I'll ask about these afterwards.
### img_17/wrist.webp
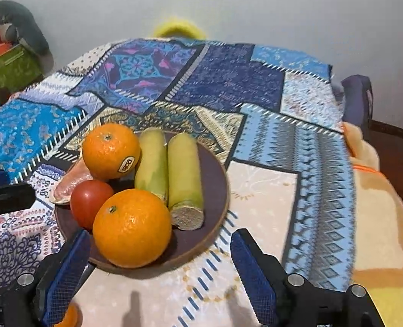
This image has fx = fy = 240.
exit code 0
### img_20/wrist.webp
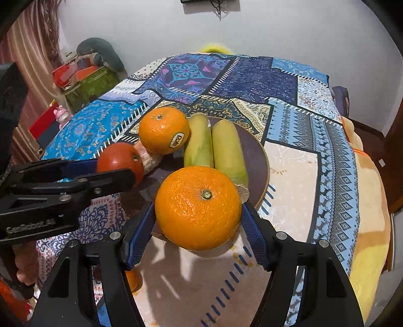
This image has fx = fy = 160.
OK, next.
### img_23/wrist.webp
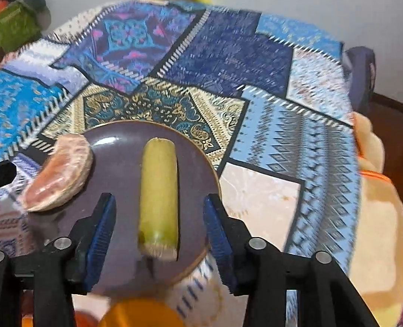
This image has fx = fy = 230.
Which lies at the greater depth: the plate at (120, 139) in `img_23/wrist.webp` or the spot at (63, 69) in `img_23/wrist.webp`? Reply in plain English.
Depth comparison of the plate at (120, 139) in `img_23/wrist.webp` and the spot at (63, 69) in `img_23/wrist.webp`: the farther is the spot at (63, 69) in `img_23/wrist.webp`.

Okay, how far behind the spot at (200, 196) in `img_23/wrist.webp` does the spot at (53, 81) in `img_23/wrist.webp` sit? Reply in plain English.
Taking the spot at (200, 196) in `img_23/wrist.webp` as the reference, the spot at (53, 81) in `img_23/wrist.webp` is farther away by 3.5 inches.

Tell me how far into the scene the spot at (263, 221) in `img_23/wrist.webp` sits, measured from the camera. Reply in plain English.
The spot at (263, 221) in `img_23/wrist.webp` is at a depth of 8.6 inches.

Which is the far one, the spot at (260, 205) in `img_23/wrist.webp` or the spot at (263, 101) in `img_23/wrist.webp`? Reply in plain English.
Comparing the spot at (263, 101) in `img_23/wrist.webp` and the spot at (260, 205) in `img_23/wrist.webp`, the more distant object is the spot at (263, 101) in `img_23/wrist.webp`.

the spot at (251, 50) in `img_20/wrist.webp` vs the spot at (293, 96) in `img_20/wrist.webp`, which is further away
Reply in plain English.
Of the pair the spot at (251, 50) in `img_20/wrist.webp` and the spot at (293, 96) in `img_20/wrist.webp`, the one farther out is the spot at (251, 50) in `img_20/wrist.webp`.

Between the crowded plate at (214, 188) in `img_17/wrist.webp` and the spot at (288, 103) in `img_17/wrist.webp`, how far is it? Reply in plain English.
The distance separating the spot at (288, 103) in `img_17/wrist.webp` and the crowded plate at (214, 188) in `img_17/wrist.webp` is roughly 10.0 inches.

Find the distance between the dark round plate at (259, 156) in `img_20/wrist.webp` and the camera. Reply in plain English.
As far as I can tell, the dark round plate at (259, 156) in `img_20/wrist.webp` is 7.1 inches from the camera.

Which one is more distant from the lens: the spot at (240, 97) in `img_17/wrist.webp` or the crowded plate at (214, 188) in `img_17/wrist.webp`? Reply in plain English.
Of the spot at (240, 97) in `img_17/wrist.webp` and the crowded plate at (214, 188) in `img_17/wrist.webp`, the one with the larger depth is the spot at (240, 97) in `img_17/wrist.webp`.

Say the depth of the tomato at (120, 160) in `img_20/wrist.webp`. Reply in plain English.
From where the picture was taken, the tomato at (120, 160) in `img_20/wrist.webp` is about 5.0 inches away.

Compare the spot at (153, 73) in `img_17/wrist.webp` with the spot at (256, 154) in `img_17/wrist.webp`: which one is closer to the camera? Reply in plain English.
Comparing how far the spot at (153, 73) in `img_17/wrist.webp` and the spot at (256, 154) in `img_17/wrist.webp` are from the camera, the nearer is the spot at (256, 154) in `img_17/wrist.webp`.

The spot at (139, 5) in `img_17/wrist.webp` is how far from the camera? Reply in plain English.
The spot at (139, 5) in `img_17/wrist.webp` sits 41.3 inches from the camera.

